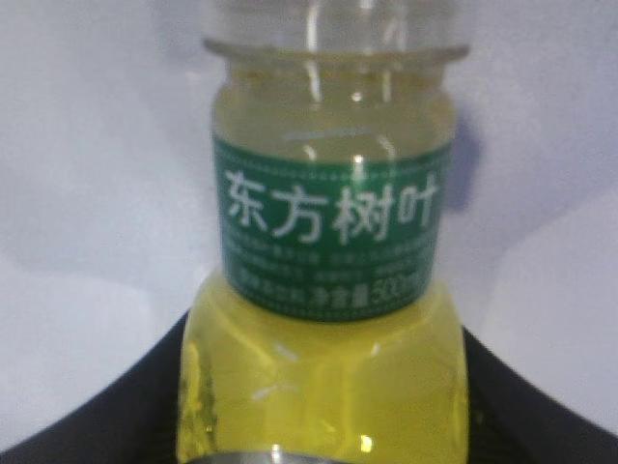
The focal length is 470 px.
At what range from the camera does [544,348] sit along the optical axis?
0.15 meters

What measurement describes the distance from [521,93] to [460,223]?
3.5cm

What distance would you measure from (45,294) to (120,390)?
0.08 meters

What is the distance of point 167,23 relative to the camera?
0.337 ft

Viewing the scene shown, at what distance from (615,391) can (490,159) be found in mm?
99

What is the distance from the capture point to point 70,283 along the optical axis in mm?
139

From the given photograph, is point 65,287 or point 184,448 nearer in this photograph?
point 184,448

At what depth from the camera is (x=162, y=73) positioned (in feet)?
0.35

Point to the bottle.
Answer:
(328,291)

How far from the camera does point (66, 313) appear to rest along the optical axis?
0.14m

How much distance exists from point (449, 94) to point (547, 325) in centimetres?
7.9

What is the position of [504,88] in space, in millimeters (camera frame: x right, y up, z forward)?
(44, 29, 107)

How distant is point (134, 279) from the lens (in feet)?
0.45

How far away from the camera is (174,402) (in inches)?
3.09

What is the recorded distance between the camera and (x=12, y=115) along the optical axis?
0.11 metres

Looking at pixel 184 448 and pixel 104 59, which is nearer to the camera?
pixel 184 448

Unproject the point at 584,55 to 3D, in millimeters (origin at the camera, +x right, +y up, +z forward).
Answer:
(59, 35, 103)

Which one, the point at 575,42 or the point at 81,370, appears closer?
the point at 575,42
